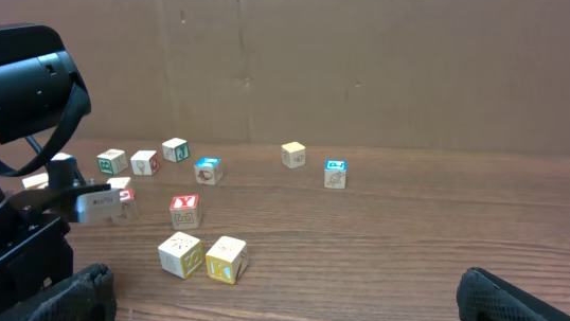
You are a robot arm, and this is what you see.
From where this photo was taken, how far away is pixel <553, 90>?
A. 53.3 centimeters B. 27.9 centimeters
A.
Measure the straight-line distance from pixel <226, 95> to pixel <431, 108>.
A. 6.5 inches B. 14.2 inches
B.
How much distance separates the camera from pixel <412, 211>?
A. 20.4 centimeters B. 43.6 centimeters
B.
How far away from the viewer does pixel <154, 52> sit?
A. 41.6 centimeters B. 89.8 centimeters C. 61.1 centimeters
C.
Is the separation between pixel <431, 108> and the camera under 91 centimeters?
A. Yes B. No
A.
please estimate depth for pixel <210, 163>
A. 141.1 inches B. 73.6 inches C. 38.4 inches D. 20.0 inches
D.
